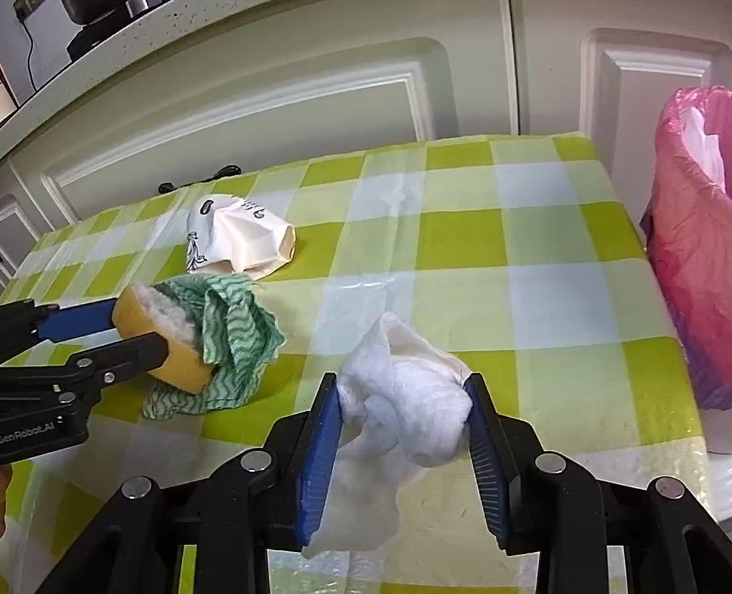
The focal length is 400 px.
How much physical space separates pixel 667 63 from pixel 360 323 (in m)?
0.36

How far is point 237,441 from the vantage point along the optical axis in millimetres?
198

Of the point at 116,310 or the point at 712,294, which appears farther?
the point at 116,310

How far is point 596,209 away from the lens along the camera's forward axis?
23.9cm

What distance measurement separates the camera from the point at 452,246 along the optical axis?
25.0cm

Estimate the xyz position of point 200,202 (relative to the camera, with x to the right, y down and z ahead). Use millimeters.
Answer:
(-125, -70, 278)

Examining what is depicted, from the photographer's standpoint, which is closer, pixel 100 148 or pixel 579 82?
pixel 579 82

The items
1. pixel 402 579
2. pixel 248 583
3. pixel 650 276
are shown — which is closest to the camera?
pixel 248 583

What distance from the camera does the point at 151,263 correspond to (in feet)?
1.11

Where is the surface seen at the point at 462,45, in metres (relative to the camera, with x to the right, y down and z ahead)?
(0.078, -0.216, 0.290)

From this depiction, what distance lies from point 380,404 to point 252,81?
354mm

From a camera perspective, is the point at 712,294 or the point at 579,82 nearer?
the point at 712,294

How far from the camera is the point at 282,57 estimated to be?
320 mm

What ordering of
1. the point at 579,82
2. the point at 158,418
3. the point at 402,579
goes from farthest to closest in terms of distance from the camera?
the point at 579,82
the point at 158,418
the point at 402,579

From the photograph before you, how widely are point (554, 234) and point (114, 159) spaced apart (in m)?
0.52

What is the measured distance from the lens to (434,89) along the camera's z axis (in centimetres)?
33.1

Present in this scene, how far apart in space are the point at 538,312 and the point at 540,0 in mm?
261

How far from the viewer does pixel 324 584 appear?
140mm

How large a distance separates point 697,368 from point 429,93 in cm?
31.4

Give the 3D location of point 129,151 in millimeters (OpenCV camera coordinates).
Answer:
(-303, -179, 424)

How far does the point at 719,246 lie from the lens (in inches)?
5.42

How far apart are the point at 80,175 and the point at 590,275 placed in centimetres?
62.4

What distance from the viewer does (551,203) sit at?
0.831 feet
